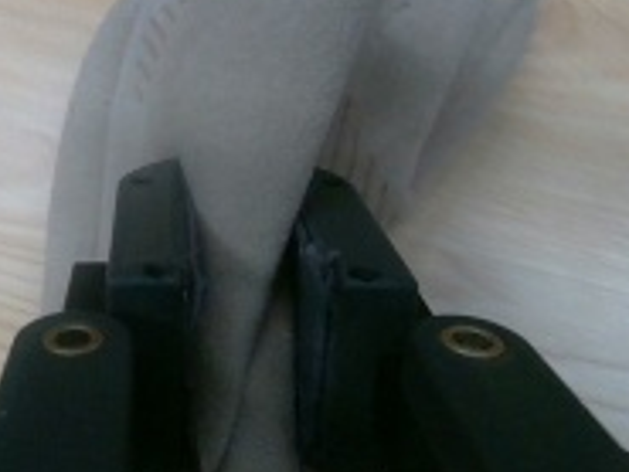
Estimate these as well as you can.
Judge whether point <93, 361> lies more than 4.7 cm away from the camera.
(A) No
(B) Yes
(B) Yes
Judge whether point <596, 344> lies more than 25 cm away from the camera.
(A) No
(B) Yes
(A) No
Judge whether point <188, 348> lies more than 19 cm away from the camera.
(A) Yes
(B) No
(B) No
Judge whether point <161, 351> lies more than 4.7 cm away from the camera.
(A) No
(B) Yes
(B) Yes
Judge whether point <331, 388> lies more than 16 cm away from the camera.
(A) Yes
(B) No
(B) No
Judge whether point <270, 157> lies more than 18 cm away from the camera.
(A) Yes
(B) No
(B) No
